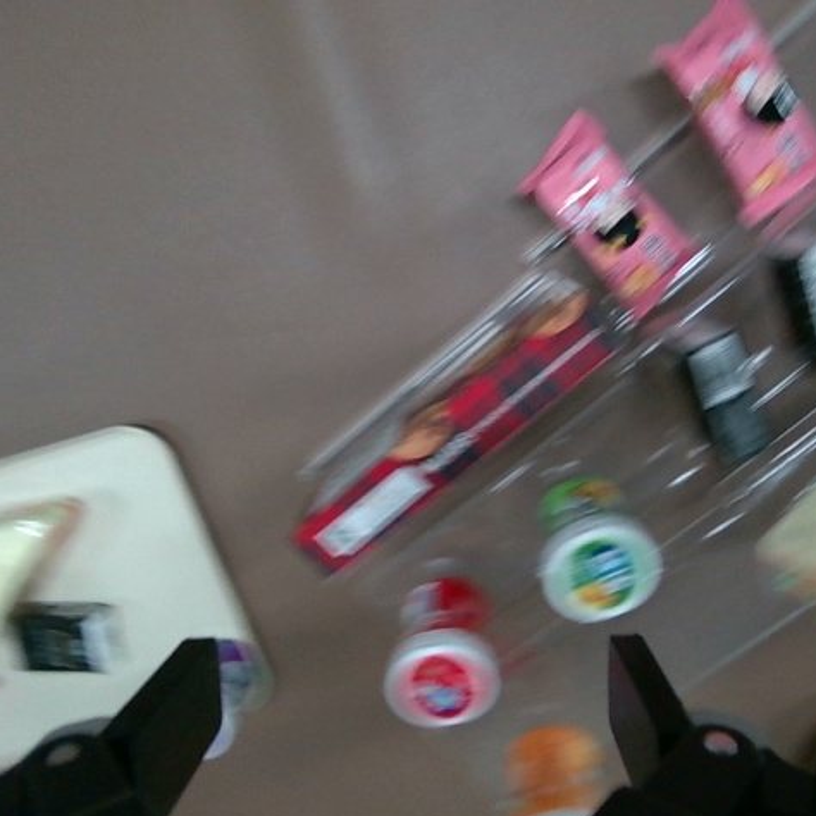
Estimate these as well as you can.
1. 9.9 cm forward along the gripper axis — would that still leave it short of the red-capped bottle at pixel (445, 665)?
yes
